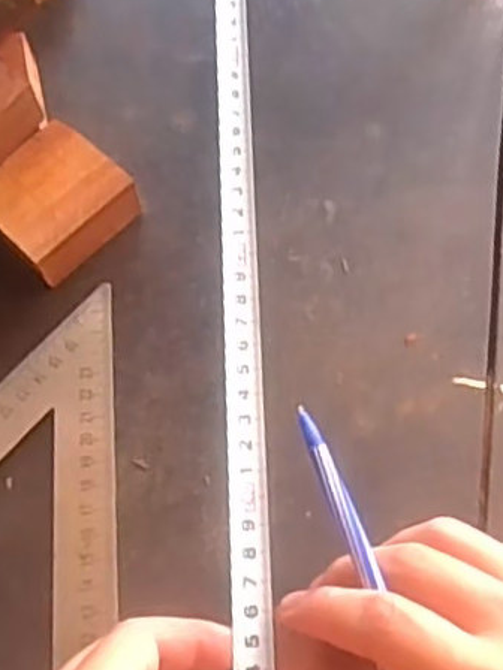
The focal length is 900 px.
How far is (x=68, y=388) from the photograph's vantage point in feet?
1.299

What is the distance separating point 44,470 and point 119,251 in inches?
4.23

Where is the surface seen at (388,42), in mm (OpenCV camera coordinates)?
(72, -154, 464)

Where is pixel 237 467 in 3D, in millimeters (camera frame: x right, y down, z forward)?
(-5, 50, 346)

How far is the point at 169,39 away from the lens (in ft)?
1.538

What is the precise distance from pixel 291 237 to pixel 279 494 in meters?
0.121

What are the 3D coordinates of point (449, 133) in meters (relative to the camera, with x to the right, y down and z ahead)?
(0.098, -0.099, 0.440)

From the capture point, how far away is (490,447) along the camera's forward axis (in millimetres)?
379

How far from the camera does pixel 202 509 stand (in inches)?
14.78

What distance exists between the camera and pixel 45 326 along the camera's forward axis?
410mm

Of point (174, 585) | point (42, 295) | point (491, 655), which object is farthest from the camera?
point (42, 295)

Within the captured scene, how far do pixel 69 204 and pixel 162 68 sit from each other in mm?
106

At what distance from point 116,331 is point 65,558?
0.330 ft

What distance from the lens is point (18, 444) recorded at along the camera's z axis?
15.26 inches

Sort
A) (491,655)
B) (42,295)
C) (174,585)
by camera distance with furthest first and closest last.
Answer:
(42,295) → (174,585) → (491,655)

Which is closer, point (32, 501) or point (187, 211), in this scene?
point (32, 501)

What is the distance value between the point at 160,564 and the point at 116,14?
0.965 feet

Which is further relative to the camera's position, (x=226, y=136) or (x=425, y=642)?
(x=226, y=136)

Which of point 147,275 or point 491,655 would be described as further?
point 147,275

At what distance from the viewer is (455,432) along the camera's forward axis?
38.2cm

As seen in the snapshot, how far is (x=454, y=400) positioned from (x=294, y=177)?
13.2 cm

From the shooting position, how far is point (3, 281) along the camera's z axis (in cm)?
41.6

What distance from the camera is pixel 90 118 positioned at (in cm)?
45.4
